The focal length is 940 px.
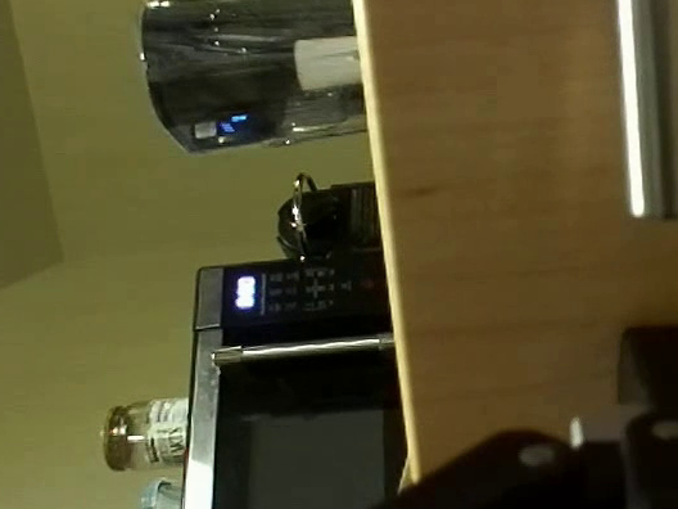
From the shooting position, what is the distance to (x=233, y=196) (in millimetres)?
5251

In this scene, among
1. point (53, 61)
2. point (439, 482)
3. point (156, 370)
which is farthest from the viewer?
point (53, 61)

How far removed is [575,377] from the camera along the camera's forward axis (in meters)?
0.16

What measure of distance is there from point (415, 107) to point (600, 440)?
0.200 ft

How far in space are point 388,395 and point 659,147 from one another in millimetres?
892

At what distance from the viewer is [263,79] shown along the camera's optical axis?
97.2cm

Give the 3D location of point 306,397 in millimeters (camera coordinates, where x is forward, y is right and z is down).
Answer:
(1018, -33, 153)

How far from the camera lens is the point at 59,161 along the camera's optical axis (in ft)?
17.55

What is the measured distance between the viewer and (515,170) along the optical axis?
15.4cm

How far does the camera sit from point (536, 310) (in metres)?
0.16

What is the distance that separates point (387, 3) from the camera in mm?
152

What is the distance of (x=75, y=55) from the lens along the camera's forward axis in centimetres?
521.5

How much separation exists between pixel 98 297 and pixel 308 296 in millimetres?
3888

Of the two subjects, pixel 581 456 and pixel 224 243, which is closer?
pixel 581 456

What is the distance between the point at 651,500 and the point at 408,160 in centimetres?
7.6

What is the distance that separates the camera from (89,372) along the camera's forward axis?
385.4cm

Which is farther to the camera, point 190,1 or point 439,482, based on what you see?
point 190,1

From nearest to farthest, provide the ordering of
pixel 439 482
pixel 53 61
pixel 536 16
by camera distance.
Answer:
pixel 439 482 → pixel 536 16 → pixel 53 61

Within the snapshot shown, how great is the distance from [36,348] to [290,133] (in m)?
3.39

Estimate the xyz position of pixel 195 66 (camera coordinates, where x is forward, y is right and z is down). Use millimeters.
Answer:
(951, -133, -180)

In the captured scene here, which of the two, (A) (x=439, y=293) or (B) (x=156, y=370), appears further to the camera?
(B) (x=156, y=370)

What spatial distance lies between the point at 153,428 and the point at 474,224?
3.741 ft

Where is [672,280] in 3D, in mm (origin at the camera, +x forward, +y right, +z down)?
(153, 56, 4)
